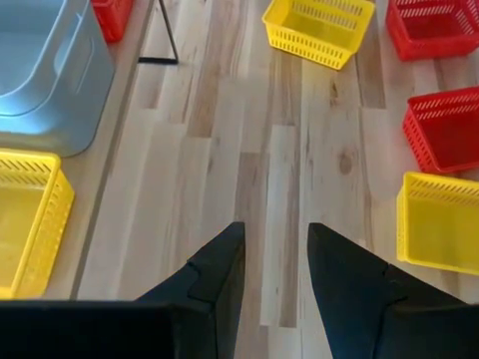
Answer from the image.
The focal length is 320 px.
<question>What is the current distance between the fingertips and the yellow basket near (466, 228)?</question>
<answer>It measures 42.9 cm.</answer>
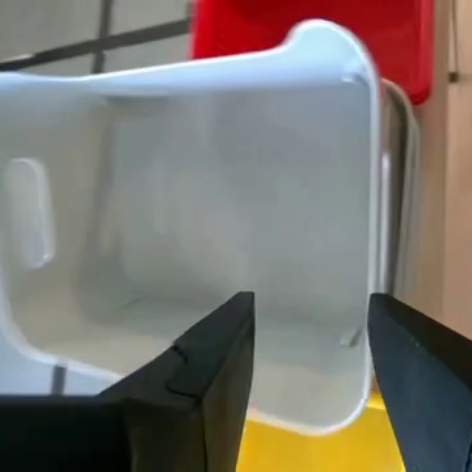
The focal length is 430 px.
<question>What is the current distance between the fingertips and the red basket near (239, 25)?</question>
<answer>It measures 27.9 cm.</answer>
